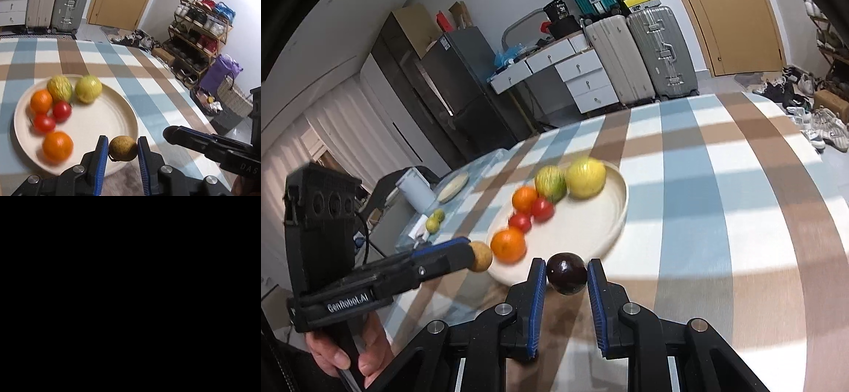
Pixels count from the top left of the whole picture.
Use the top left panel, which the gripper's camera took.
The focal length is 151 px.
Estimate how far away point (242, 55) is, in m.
1.33
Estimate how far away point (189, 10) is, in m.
1.47
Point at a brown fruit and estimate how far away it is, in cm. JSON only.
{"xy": [122, 148], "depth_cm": 12.8}
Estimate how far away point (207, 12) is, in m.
1.32
